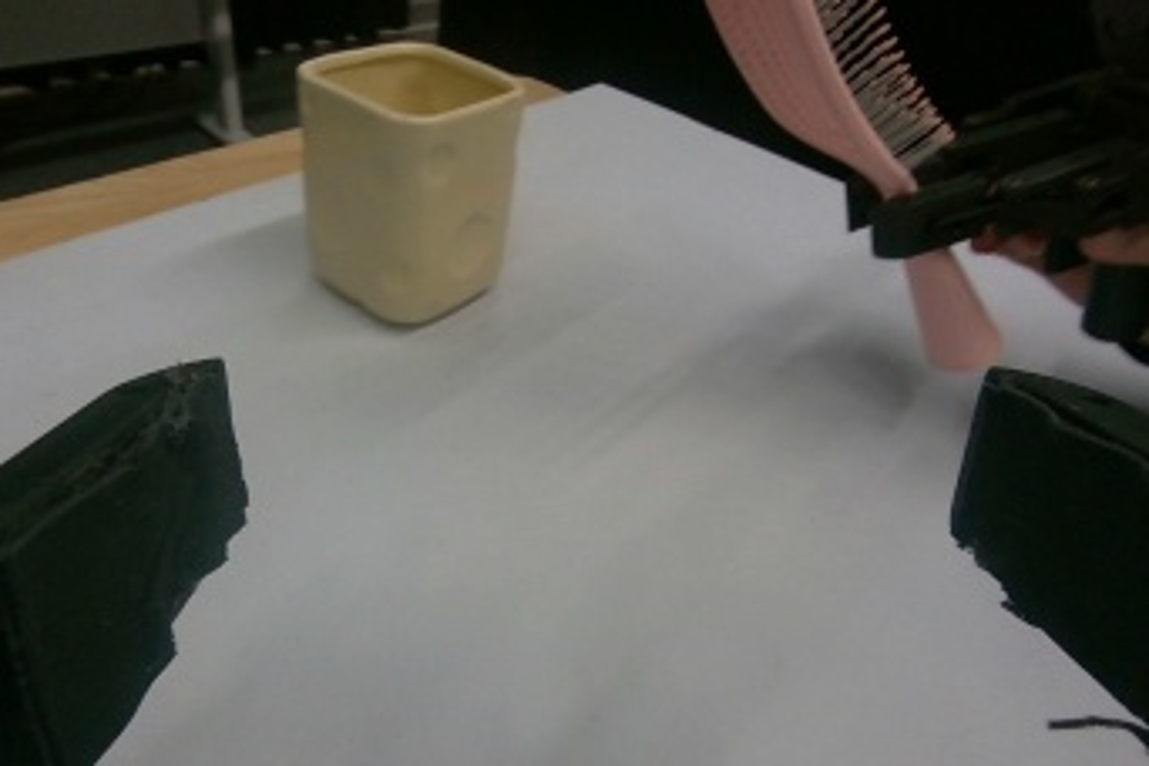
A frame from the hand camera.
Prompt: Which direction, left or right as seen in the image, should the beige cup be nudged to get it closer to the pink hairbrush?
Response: right

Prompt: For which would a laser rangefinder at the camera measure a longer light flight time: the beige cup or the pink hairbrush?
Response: the beige cup

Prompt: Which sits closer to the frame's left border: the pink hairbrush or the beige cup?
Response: the beige cup

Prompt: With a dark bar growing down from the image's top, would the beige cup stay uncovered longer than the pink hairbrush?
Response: yes

